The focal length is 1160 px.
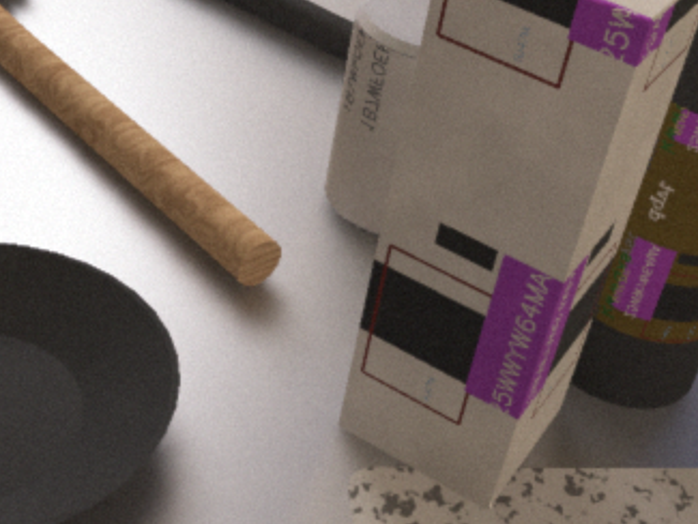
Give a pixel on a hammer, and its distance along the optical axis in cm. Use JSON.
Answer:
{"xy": [63, 91], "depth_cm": 61.5}

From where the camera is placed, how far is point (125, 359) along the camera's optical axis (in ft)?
1.57

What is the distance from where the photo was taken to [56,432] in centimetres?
45.7

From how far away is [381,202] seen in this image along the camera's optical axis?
1.897ft

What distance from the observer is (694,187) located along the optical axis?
1.476 feet

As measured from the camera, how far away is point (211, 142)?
0.64 m

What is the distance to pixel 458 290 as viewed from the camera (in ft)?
1.37

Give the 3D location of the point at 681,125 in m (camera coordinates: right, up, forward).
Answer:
(0.129, 0.053, 0.439)

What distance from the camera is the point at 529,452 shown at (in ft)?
1.60

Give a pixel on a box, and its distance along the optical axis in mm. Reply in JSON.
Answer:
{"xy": [514, 181], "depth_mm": 383}

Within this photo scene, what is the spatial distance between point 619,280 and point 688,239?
0.122ft

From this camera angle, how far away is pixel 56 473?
43.9 cm

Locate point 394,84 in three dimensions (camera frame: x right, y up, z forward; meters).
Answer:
(0.021, 0.083, 0.540)
